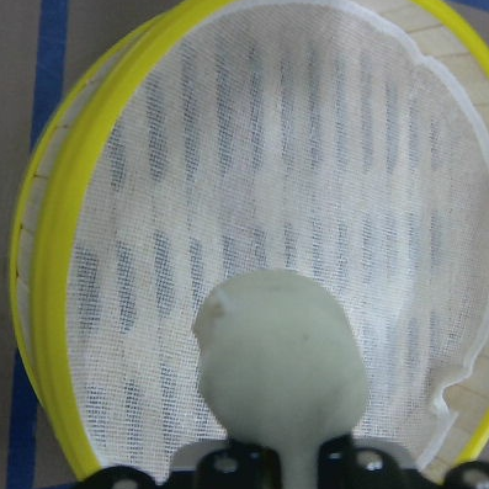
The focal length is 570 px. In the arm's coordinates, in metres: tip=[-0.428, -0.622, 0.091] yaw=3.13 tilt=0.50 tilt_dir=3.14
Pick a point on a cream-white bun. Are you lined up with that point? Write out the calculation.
Cream-white bun: at (277, 362)
Going straight down, the gripper lands at: (196, 354)
Offset right in the picture ≈ -0.012 m (measured in the arm's xy plane; from this camera angle, the point appears right of the landing spot)
Offset up in the picture ≈ 0.024 m
Picture right, in the arm's axes = (cos(yaw), sin(yaw)) = (cos(3.13), sin(3.13)) = (-1.000, 0.012)
Picture up, in the arm's axes = (-sin(yaw), cos(yaw)) = (-0.012, -1.000)
Move = offset right × picture right + offset up × picture up = -0.012 × (-1.000, 0.012) + 0.024 × (-0.012, -1.000) = (0.012, -0.024) m
New position = tip + move = (-0.428, -0.622) + (0.012, -0.024) = (-0.416, -0.646) m
Length of the move = √(0.012² + (-0.024)²) = 0.027 m
Lined up (within 0.02 m)? 0.027 ≥ 0.02, so no
